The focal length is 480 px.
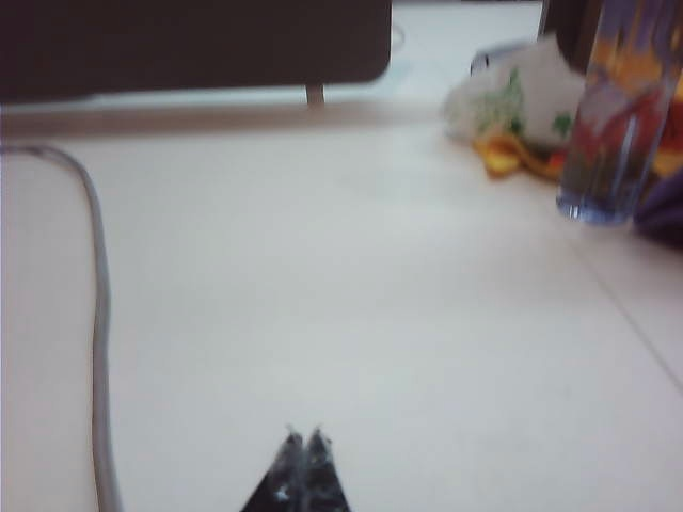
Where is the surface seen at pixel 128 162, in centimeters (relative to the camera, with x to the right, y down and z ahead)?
(-23.1, -9.7, 51.5)

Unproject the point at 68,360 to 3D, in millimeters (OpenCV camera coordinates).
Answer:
(-166, 63, 291)

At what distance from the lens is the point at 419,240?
38.7 centimetres

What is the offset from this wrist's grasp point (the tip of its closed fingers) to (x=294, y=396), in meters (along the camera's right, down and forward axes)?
(-0.020, 0.040, 0.170)

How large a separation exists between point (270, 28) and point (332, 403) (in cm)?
48.2

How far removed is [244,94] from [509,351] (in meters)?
0.56

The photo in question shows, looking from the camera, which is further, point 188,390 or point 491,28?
point 491,28

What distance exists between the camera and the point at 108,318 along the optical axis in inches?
12.58

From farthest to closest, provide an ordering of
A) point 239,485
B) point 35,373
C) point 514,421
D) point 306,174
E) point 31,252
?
point 306,174, point 31,252, point 35,373, point 514,421, point 239,485

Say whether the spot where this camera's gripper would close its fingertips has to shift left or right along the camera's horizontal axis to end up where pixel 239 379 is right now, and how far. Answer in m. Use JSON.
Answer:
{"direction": "left", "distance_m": 0.052}

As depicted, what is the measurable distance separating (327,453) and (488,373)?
0.334ft

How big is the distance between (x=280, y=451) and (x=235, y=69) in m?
0.51

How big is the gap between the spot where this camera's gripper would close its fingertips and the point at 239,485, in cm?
15.2

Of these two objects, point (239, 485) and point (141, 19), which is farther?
point (141, 19)

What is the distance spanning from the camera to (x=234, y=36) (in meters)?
0.58

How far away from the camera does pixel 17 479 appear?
228mm

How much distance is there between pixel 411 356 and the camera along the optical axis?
287 mm

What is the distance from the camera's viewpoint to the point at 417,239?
15.28 inches

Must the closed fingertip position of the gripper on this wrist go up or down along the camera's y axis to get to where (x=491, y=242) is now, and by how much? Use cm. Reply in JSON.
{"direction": "up", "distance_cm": 4.6}

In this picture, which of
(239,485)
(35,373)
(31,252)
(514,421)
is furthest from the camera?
(31,252)

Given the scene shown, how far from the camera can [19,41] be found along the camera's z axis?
0.57 meters

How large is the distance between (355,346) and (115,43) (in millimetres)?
506

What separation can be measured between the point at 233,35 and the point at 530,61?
347 millimetres

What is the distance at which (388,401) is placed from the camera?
26.2 centimetres

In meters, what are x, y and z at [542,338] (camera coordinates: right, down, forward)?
(0.119, 0.051, 0.297)

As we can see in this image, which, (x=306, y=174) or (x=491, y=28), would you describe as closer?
(x=306, y=174)

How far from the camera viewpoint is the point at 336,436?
0.24 meters
